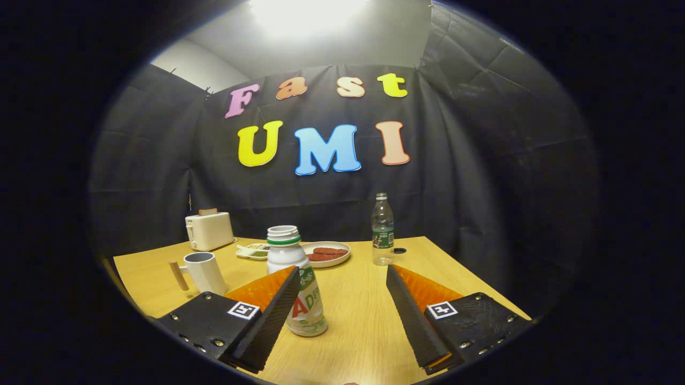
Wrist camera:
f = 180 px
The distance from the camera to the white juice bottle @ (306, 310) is 16.6cm.
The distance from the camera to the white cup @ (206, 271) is 24.1cm.
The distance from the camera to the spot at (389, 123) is 95.7cm.
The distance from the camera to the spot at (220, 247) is 66.4cm.
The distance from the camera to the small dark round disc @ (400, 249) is 58.0cm.
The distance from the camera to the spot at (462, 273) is 32.4cm.
